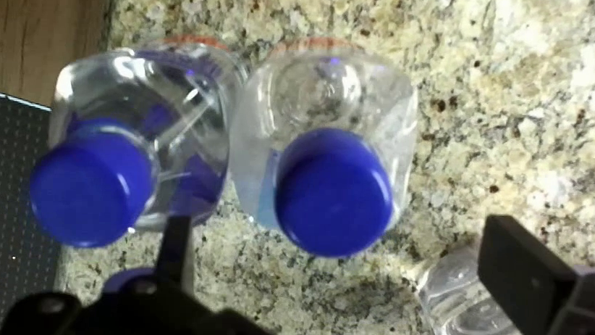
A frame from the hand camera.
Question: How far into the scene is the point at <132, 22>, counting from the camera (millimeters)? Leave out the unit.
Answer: 294

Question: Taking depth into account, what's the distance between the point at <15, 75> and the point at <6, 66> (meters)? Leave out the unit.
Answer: 0.027

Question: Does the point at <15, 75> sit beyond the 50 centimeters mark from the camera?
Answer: Yes

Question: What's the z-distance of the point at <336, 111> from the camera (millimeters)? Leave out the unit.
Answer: 162

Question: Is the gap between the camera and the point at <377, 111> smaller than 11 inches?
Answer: Yes

